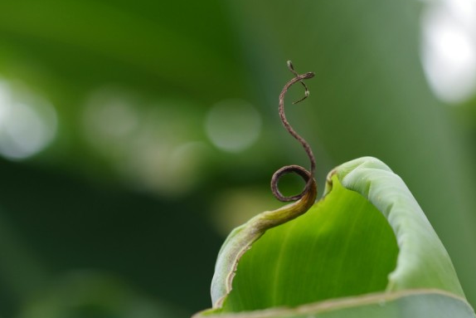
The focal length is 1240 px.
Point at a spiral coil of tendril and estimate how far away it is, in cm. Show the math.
Position in the image: (299, 139)
Endpoints: (291, 62), (293, 200)
Size in pixels = sqrt((293 - 291)^2 + (200 - 62)^2) = 138 px
True size ≈ 4.0 cm
Depth = focal length * true size / size in pixels = 1240 * 4.0 / 138 = 35.9 cm
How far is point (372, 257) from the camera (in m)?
0.35
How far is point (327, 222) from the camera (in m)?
0.35
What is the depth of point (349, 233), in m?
0.35
